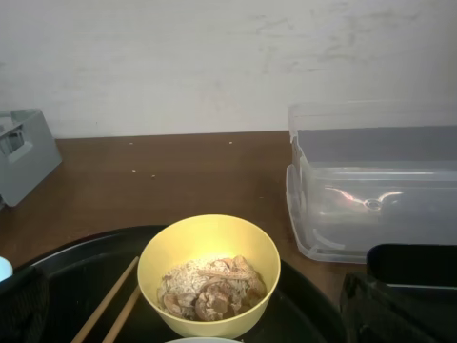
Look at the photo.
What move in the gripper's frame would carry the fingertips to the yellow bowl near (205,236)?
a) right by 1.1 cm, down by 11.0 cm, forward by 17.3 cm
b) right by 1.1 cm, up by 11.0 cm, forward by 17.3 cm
a) right by 1.1 cm, down by 11.0 cm, forward by 17.3 cm
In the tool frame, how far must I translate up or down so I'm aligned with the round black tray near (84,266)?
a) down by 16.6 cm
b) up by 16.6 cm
a) down by 16.6 cm
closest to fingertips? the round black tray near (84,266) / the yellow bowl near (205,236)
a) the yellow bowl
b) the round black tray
a) the yellow bowl
